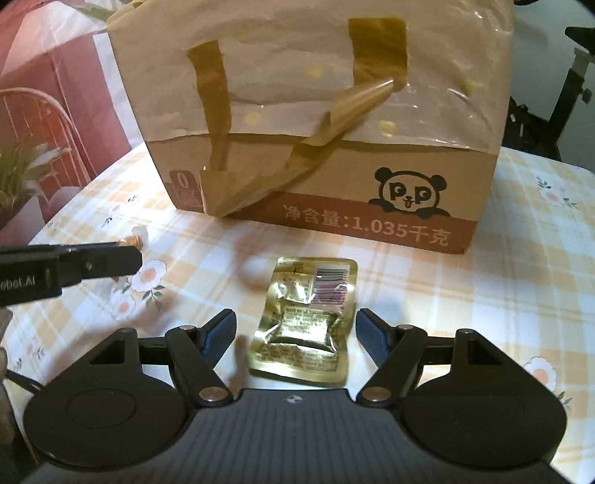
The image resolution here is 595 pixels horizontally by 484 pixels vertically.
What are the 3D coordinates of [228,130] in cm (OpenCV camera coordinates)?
(-4.7, -8.3, 18.1)

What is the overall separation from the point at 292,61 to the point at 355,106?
0.048m

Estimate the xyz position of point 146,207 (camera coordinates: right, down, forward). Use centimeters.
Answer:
(-18.6, -4.9, 31.0)

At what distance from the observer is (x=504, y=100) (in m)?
0.098

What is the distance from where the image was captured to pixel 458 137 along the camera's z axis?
125mm

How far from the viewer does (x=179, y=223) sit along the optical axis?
27.0cm

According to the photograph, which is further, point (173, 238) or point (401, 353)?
point (173, 238)

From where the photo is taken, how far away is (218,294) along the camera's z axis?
0.196 m

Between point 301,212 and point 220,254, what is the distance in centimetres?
7.6

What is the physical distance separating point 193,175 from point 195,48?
119mm

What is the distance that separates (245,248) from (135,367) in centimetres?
16.9

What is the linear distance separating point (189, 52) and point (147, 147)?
0.393ft

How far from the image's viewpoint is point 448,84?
107 mm

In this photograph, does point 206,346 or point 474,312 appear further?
point 474,312

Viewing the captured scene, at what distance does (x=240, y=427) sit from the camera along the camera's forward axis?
0.045 meters

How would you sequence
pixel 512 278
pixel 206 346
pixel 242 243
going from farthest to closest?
pixel 242 243 → pixel 512 278 → pixel 206 346

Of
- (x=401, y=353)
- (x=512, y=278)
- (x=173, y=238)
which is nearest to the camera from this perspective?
(x=401, y=353)

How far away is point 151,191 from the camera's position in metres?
0.335

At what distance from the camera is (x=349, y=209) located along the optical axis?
0.194 meters

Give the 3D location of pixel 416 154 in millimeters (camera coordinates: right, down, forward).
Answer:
(71, -54, 144)

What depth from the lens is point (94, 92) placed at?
406 millimetres

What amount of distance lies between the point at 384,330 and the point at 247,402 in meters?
0.063
